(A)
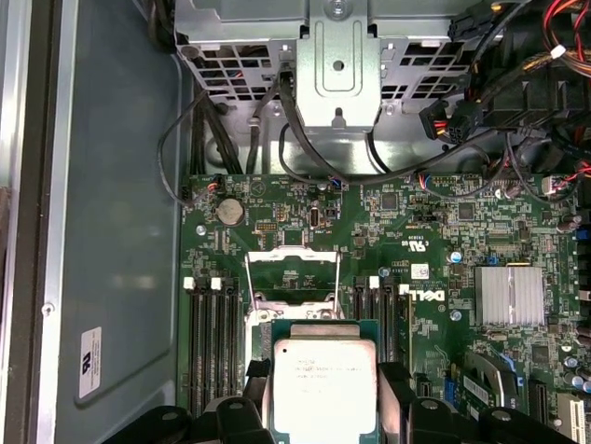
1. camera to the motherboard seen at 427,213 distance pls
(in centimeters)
That's 28.1 cm.
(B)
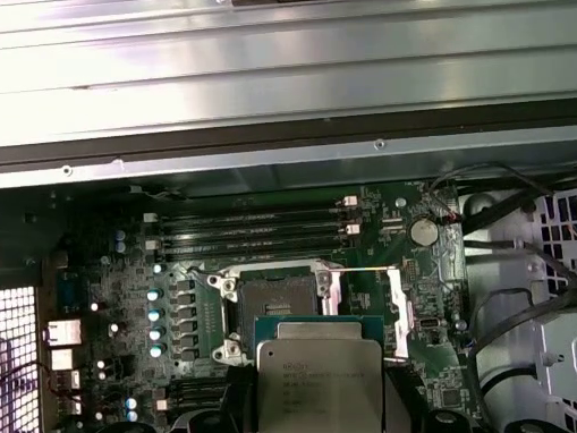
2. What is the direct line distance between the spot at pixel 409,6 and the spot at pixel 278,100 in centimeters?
About 13.9 cm apart.
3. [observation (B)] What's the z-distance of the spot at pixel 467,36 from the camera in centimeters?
The depth is 37.1 cm.
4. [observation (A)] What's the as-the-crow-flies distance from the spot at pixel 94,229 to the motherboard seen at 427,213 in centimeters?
22.3 cm or so.
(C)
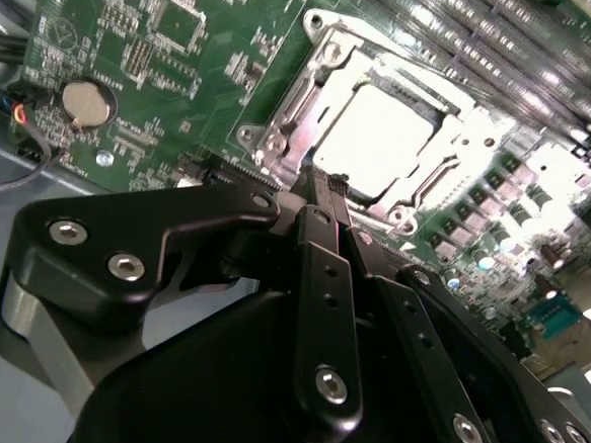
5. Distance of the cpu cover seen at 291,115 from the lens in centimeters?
It's about 16.9 cm away.
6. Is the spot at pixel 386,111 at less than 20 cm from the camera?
Yep
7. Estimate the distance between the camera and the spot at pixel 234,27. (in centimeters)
The depth is 15.6 cm.
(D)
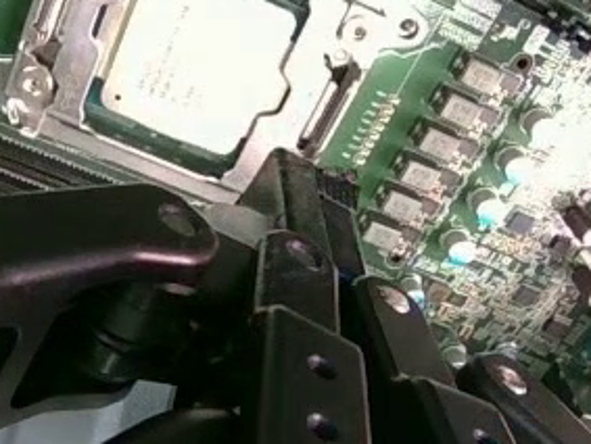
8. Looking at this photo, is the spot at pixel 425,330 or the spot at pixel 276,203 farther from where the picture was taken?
The spot at pixel 276,203 is further away.
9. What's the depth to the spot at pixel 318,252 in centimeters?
That's 12.7 cm.
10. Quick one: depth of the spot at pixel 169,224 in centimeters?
10.8 cm from the camera.
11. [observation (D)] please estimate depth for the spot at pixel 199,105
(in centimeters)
I'd estimate 21.2 cm.
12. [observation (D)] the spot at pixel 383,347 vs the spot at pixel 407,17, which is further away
Probably the spot at pixel 407,17.
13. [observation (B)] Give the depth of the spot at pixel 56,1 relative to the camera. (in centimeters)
Its depth is about 38.4 cm.
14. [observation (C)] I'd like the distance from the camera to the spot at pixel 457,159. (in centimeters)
Around 18.0 cm.
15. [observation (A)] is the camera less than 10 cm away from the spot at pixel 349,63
Nope
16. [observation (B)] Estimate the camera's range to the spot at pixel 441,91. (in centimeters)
Roughly 36.8 cm.
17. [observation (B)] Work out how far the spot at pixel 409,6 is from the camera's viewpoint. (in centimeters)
That's 37.6 cm.
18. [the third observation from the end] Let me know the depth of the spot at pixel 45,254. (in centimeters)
It's about 29.2 cm away.
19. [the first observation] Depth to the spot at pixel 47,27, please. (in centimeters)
14.8 cm from the camera.
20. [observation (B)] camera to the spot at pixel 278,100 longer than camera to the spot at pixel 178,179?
Yep
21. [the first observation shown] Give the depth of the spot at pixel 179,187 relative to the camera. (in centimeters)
I'd say 28.7 cm.
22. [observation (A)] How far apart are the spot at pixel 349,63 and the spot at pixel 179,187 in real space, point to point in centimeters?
15.7 cm
